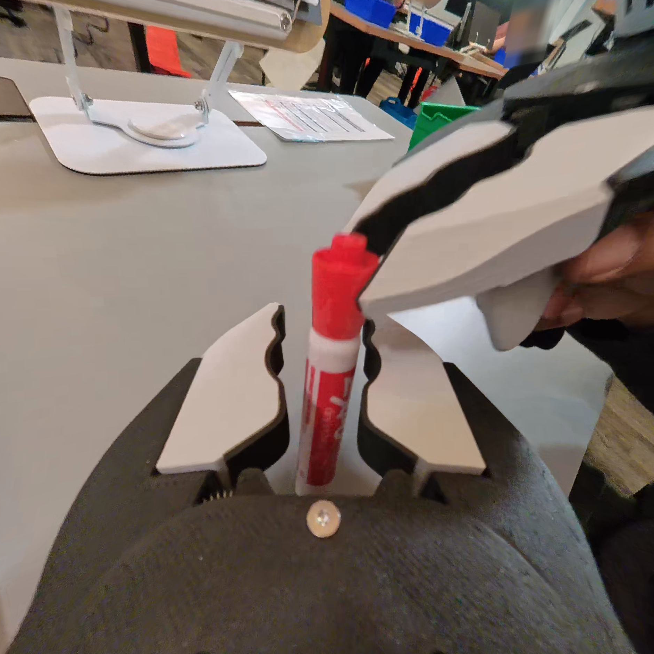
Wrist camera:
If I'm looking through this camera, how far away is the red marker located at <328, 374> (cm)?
9.0 centimeters

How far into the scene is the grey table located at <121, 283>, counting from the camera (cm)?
21.3 centimeters

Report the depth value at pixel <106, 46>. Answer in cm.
225.7 centimeters

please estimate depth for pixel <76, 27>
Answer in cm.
232.9 centimeters

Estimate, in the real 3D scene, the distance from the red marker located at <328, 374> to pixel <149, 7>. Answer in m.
0.315 meters

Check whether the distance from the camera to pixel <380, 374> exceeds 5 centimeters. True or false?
true

